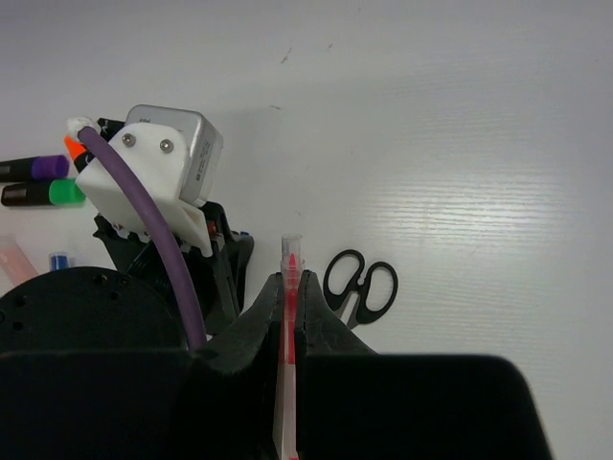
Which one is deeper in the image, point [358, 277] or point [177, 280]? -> Farther: point [358, 277]
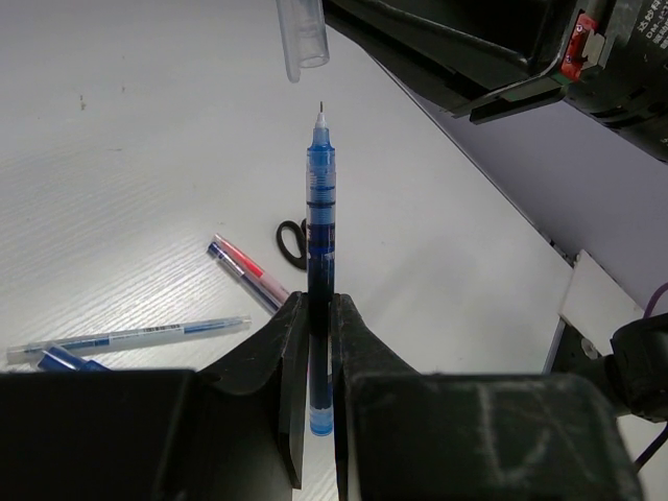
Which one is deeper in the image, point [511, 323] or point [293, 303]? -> Farther: point [511, 323]
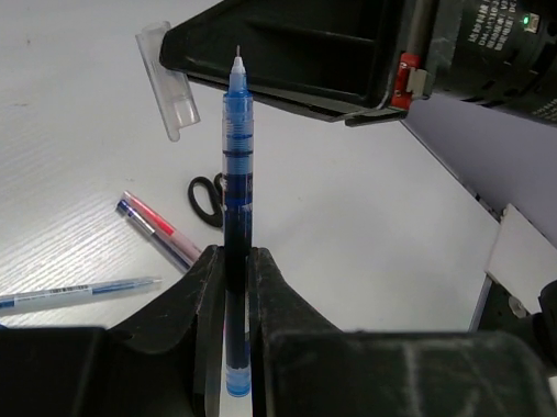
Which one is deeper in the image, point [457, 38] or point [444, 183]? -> Farther: point [444, 183]
